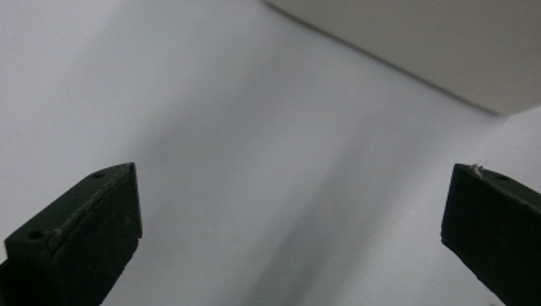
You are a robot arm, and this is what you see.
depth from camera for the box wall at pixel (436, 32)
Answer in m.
0.142 m from the camera.
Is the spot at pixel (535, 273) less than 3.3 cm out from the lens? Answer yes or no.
no
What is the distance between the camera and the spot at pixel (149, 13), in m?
I'd say 0.192 m.
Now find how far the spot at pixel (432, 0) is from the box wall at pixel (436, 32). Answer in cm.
roughly 1.8 cm
